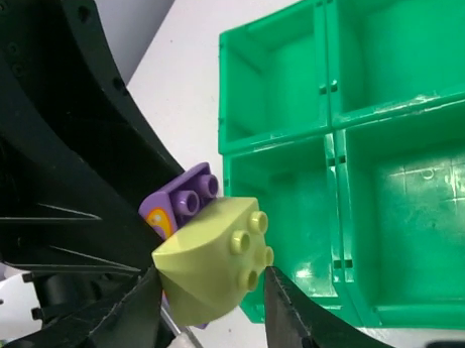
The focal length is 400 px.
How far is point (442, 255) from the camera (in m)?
0.352
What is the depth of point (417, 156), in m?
0.373
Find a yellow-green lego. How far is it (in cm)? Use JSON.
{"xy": [214, 259], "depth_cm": 13.7}
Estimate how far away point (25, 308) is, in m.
0.435
